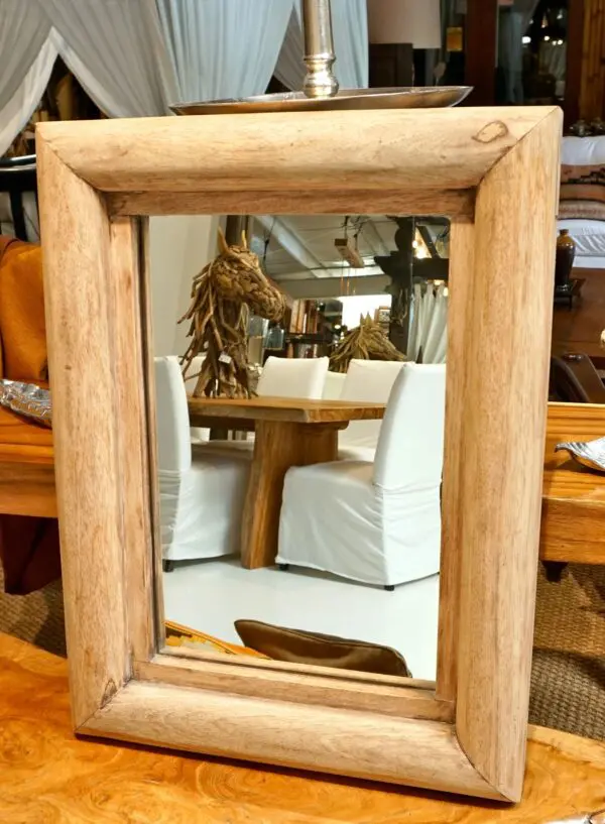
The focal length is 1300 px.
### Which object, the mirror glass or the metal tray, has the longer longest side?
Comparing the mirror glass with the metal tray by longest dimension, the larger is the mirror glass.

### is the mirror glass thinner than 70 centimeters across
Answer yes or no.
yes

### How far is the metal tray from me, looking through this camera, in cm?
The metal tray appears at a camera distance of 175 centimeters.

